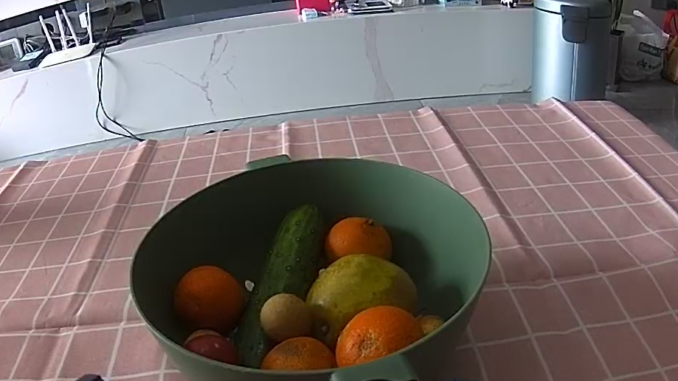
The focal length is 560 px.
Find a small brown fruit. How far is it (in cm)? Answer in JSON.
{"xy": [285, 316], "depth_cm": 28.3}
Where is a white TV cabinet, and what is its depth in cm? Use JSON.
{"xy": [257, 71], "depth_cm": 170.8}
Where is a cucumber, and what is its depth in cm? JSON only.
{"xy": [287, 263], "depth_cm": 33.2}
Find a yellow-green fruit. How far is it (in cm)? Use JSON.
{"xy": [360, 289], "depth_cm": 28.9}
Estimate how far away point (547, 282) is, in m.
0.35
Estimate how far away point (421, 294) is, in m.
0.35
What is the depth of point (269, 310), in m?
0.29
